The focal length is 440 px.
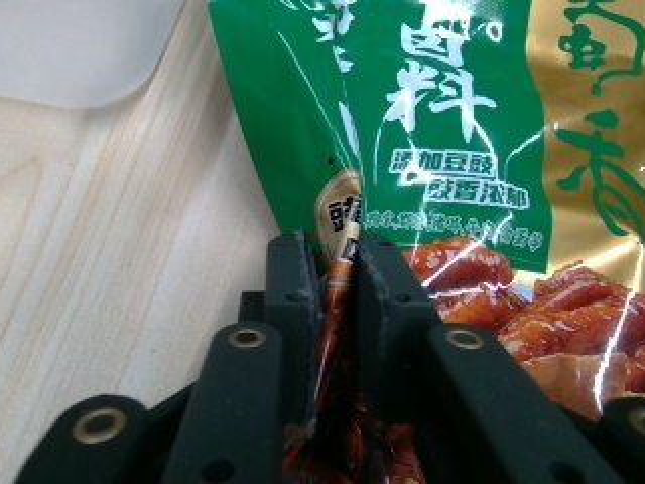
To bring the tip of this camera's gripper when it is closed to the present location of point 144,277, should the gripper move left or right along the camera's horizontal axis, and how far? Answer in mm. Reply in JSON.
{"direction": "left", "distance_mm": 49}

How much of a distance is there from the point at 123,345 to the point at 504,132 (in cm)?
11.7

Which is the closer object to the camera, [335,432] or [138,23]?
[335,432]

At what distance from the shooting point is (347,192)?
0.317 feet

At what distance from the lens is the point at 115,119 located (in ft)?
0.433

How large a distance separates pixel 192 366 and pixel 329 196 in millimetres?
53

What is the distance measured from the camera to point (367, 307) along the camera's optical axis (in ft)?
0.269

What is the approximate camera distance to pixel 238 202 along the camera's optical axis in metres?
0.125

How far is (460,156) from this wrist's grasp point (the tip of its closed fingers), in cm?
4.6

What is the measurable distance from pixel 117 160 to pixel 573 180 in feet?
0.424

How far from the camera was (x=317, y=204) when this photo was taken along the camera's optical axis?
101 mm

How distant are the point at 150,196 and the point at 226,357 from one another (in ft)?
0.248

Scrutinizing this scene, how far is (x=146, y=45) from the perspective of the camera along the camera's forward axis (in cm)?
14.4

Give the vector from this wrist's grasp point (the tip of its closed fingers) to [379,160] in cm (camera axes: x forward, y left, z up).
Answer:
(0.0, -1.3, 2.9)

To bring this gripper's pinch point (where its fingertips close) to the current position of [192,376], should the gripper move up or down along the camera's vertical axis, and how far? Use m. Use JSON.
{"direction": "down", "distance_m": 0.025}

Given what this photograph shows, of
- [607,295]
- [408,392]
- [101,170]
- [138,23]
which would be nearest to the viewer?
[408,392]

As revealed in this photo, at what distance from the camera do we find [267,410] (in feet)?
0.177

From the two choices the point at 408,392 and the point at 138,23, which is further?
the point at 138,23

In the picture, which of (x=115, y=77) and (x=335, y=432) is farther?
(x=115, y=77)

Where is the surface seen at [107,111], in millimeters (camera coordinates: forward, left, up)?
(133, 68, 41)

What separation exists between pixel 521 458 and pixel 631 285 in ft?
0.250

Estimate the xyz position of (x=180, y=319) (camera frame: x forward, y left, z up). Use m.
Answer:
(0.110, 0.037, -0.020)

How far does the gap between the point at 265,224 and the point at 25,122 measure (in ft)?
0.272

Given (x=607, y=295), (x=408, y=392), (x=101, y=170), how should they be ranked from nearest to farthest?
1. (x=408, y=392)
2. (x=607, y=295)
3. (x=101, y=170)

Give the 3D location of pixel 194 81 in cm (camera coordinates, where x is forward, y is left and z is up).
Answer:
(14.1, 4.2, 5.3)

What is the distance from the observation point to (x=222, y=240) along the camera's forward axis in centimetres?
12.0

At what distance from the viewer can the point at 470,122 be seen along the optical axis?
0.124m
